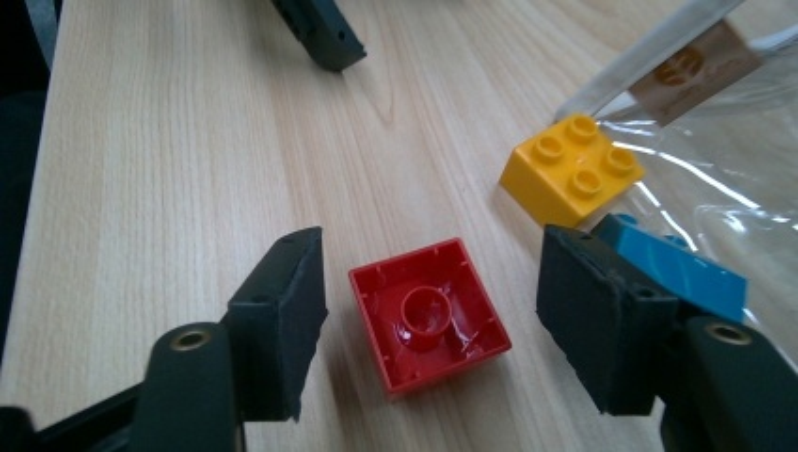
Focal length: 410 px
If the camera pans left, does the yellow brick at pixel [571, 170] leave the frame earlier or later than whatever is at the centre right now?
earlier
Which way should I slide the picture under the crop box to centre the blue brick at pixel [687, 270], left or right?
left
Which edge of the image, right or left, should be trimmed inward to remove the red brick at pixel [430, 313] while keeping the blue brick at pixel [687, 270]?
left
Suppose a gust pushed the red brick at pixel [430, 313] leftward in the camera's view. Would that bring it nearer to the yellow brick at pixel [571, 170] side to side?
no
